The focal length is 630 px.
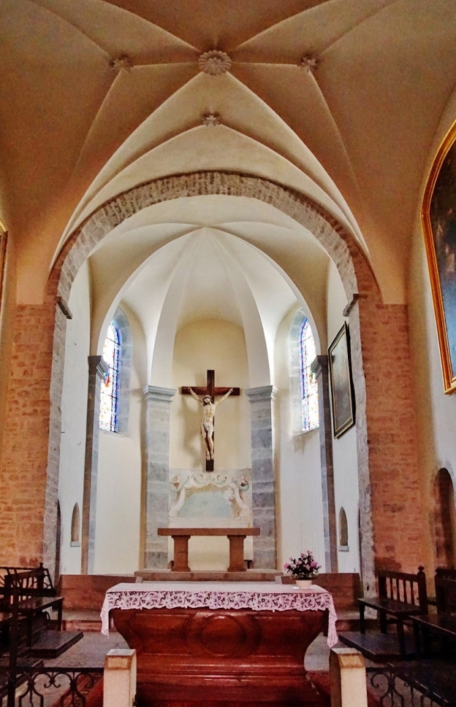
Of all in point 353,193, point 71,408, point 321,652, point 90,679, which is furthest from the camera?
point 71,408

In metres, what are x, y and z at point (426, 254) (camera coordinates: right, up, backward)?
(2.85, 1.43, -9.11)

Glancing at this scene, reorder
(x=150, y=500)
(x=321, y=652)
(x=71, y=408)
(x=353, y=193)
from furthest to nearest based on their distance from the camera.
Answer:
1. (x=150, y=500)
2. (x=71, y=408)
3. (x=353, y=193)
4. (x=321, y=652)

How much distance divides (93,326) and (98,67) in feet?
21.3

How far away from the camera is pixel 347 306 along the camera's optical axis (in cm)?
1130

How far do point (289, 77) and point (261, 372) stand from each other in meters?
8.54

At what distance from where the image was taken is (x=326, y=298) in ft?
47.6

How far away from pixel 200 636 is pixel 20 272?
6.98m

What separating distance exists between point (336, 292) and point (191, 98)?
17.8 ft

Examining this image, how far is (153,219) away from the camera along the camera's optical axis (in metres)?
13.7

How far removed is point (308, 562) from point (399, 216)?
18.8 ft

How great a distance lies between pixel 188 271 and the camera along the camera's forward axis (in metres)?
16.0

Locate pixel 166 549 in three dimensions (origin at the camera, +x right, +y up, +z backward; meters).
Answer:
(-1.54, -4.89, -15.59)

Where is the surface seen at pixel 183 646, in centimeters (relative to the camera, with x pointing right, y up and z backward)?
(-45, -298, -631)

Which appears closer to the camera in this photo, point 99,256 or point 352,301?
point 352,301

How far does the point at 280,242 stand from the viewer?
1435 cm

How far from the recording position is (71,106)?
31.5 ft

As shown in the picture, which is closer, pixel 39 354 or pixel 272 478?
pixel 39 354

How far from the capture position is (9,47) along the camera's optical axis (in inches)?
334

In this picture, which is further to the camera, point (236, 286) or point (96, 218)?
point (236, 286)

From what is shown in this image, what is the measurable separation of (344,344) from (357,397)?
75.0 inches

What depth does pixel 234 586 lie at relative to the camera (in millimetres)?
6553

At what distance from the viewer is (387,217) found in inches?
414
